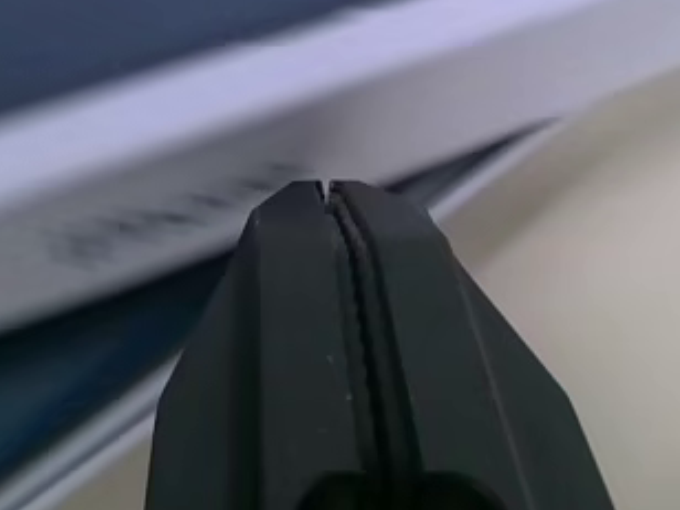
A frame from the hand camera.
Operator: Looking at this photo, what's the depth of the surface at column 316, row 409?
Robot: It's about 6.3 centimetres away.
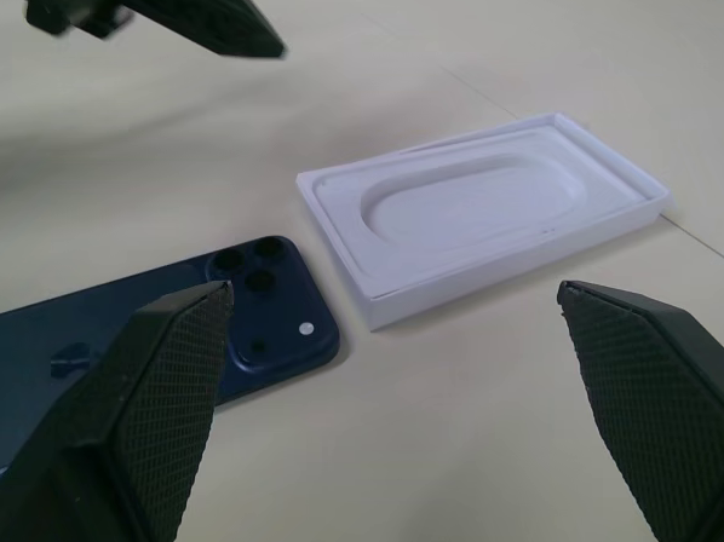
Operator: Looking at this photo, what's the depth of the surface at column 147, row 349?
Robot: It's about 6.7 centimetres away.
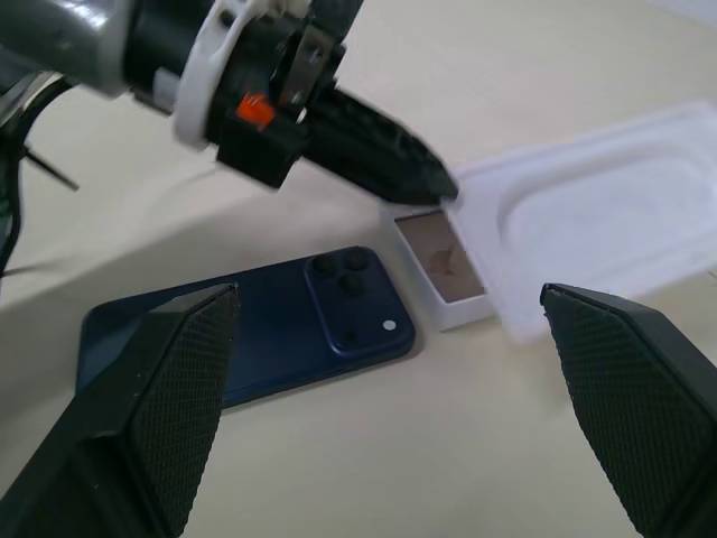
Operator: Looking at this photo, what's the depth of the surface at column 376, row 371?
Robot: It's about 20.5 centimetres away.
